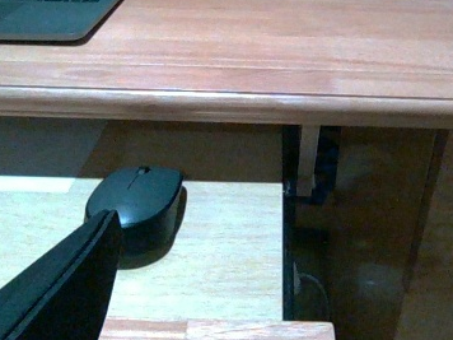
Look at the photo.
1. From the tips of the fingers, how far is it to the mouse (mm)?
245 millimeters
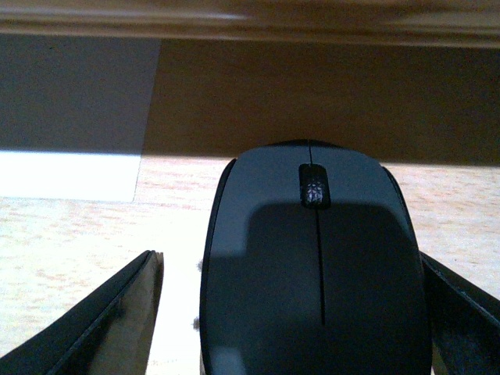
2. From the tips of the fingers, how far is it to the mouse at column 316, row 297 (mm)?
28 millimeters
